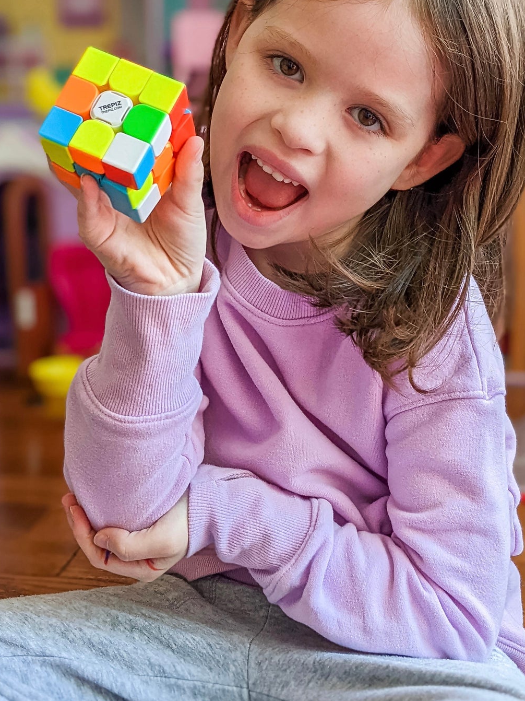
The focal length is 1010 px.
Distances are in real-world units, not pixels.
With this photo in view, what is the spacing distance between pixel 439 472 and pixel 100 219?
0.98ft

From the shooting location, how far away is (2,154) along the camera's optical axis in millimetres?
2064

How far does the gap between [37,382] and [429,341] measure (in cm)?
129

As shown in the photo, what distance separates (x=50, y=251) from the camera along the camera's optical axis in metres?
2.02

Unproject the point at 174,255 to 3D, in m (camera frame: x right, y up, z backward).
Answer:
(-0.06, 0.06, -0.66)

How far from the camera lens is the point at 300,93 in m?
0.70

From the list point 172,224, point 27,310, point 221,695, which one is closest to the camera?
point 172,224

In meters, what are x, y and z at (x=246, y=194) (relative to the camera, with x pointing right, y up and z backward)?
(-0.01, 0.11, -0.74)

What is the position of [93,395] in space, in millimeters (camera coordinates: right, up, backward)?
(-113, -30, -675)

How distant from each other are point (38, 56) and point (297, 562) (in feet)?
6.38

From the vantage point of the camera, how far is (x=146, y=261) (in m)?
0.65

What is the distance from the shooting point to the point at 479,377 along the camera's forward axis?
74cm

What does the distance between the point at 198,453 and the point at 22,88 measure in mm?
1826

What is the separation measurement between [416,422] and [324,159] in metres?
0.20

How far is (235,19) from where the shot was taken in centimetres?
80

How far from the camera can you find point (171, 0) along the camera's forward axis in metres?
2.31

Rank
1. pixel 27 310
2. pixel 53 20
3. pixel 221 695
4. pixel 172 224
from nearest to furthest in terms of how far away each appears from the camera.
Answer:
pixel 172 224 < pixel 221 695 < pixel 27 310 < pixel 53 20

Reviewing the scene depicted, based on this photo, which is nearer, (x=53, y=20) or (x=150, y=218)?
(x=150, y=218)

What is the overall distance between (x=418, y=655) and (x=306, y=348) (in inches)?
9.3

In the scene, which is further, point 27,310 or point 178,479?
point 27,310

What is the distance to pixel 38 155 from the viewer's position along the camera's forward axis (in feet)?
6.75

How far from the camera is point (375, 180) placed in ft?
2.37

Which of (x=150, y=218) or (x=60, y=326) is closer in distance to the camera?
(x=150, y=218)
